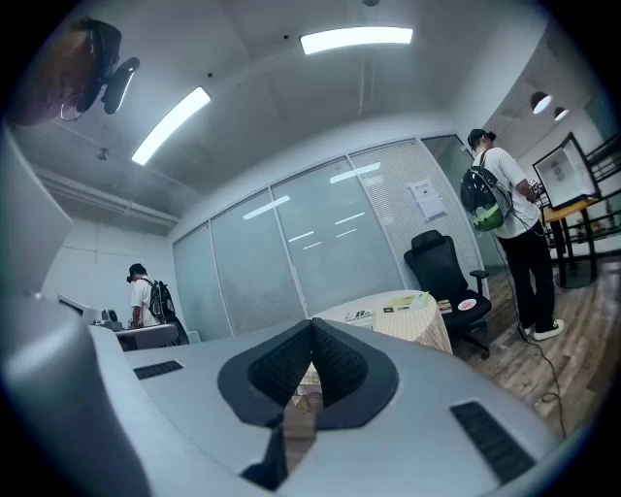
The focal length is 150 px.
line length point (287, 261) to the table at (412, 319): 1.3m.
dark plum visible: Nope.
